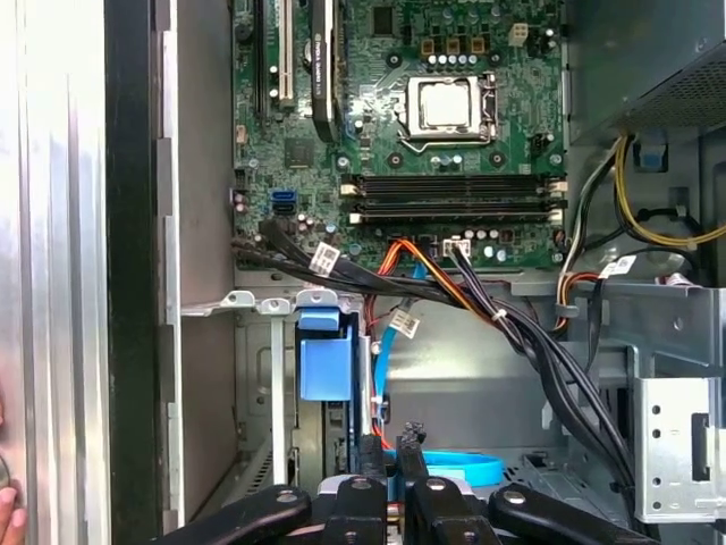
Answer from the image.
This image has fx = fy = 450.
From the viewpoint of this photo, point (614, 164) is 12.6 inches away.
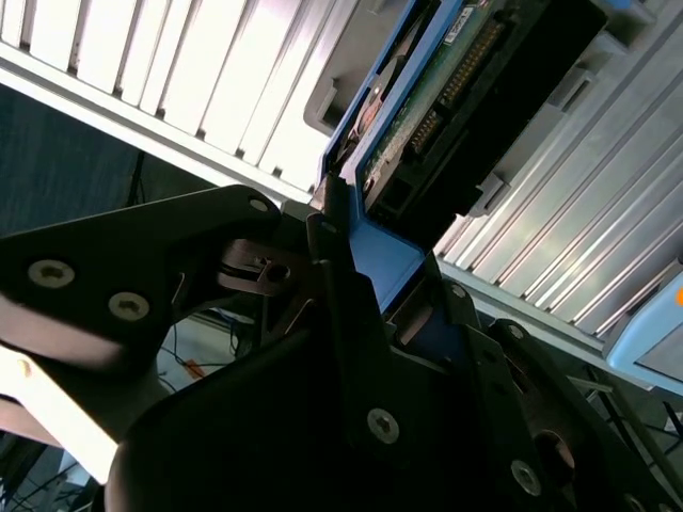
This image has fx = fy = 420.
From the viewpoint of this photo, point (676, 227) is 17.6 inches away.
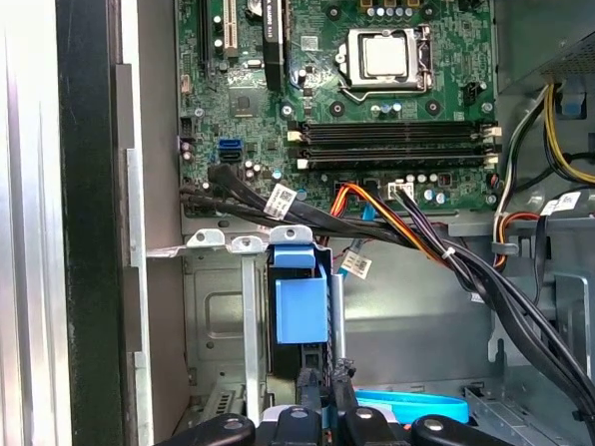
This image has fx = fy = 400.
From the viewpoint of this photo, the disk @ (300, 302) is 6.3 inches away.
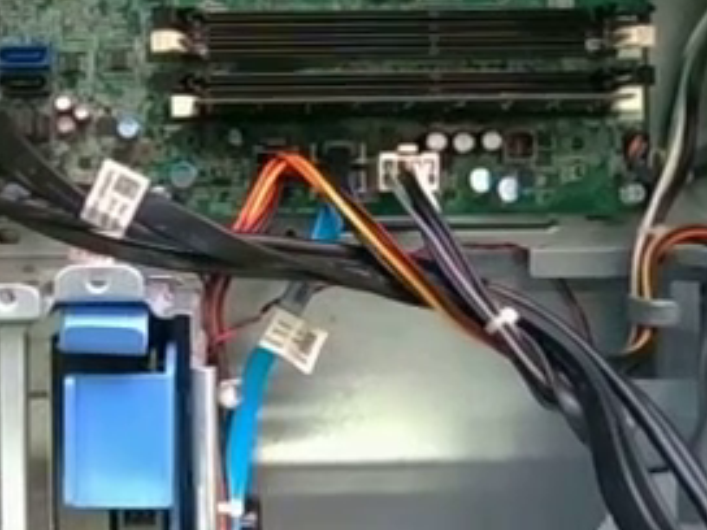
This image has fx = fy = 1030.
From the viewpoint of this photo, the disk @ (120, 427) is 7.8 inches away.
